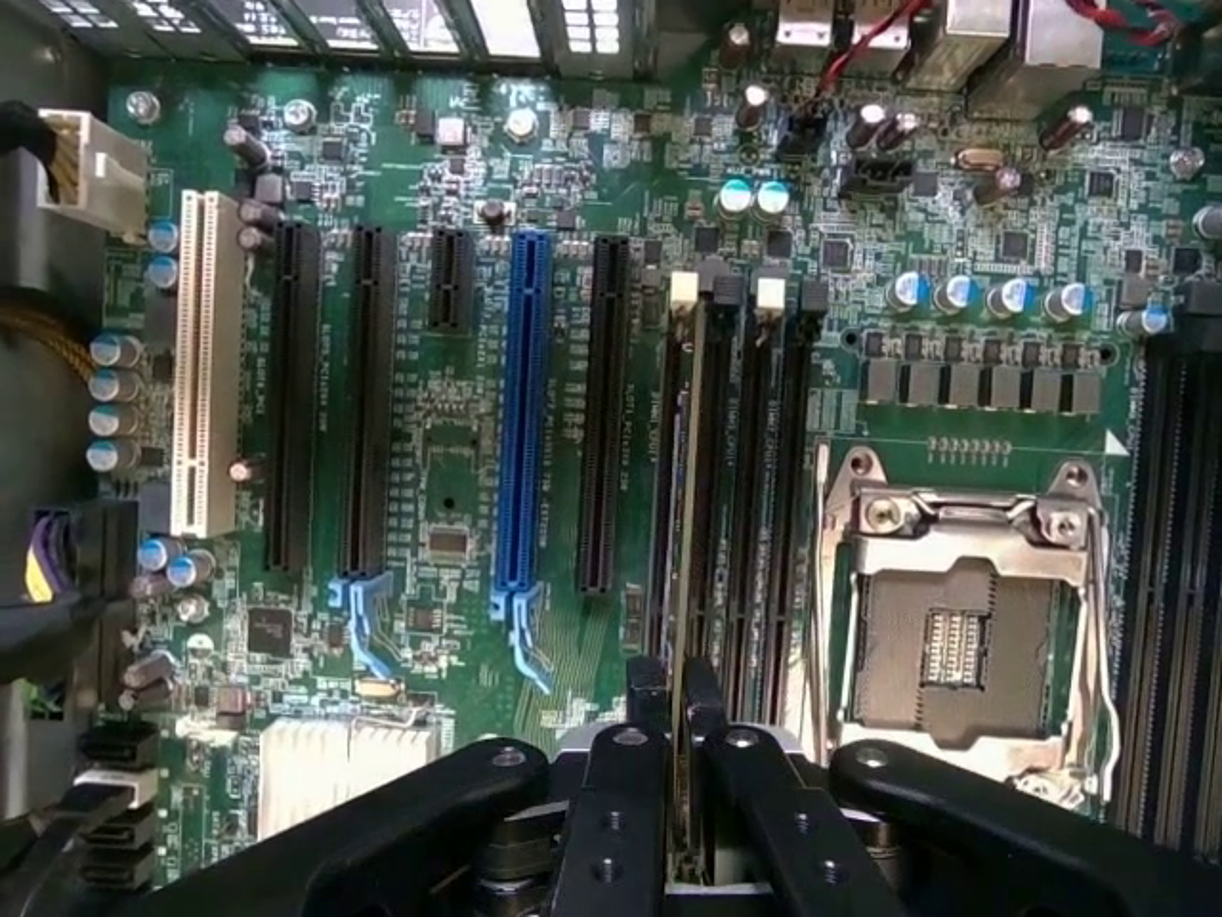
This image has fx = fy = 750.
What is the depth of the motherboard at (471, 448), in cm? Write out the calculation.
True span ~ 27.3 cm
Endpoints: (104, 473), (1139, 405)
Apparent span = sqrt((1139 - 104)**2 + (473 - 405)**2) = 1037 px
Depth = focal length * true span / apparent span = 750 * 27.3 / 1037 = 19.7 cm
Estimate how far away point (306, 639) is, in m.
0.202
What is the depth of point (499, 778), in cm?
9.7
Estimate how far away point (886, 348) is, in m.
0.194
